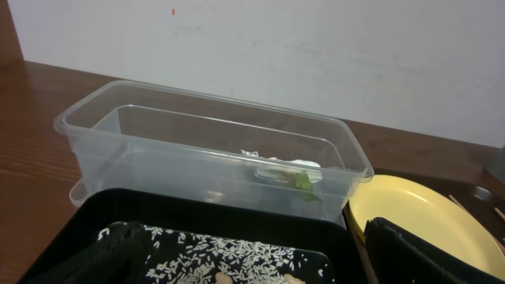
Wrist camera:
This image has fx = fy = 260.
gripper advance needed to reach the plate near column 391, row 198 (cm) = 24
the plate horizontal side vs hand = right
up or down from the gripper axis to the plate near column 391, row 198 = down
